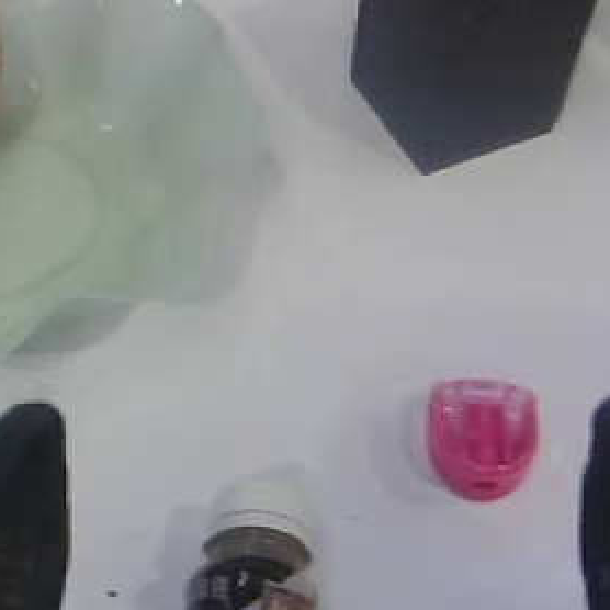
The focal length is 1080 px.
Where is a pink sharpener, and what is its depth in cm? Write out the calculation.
Position in the image: (483, 424)
Endpoints: (483, 380), (483, 499)
Size in the image = 499 - 380 = 119 px
Actual size: about 4.0 cm
Distance from the camera = focal length * actual size / size in the image = 1080 * 4.0 / 119 = 36.3 cm
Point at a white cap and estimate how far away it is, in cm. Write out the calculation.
Position in the image: (253, 503)
Endpoints: (215, 503), (315, 522)
Size in the image = sqrt((315 - 215)^2 + (522 - 503)^2) = 102 px
Actual size: about 3.0 cm
Distance from the camera = focal length * actual size / size in the image = 1080 * 3.0 / 102 = 31.8 cm
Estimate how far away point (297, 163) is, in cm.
47.1
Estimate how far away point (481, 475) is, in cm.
35.8
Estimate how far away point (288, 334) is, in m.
0.410
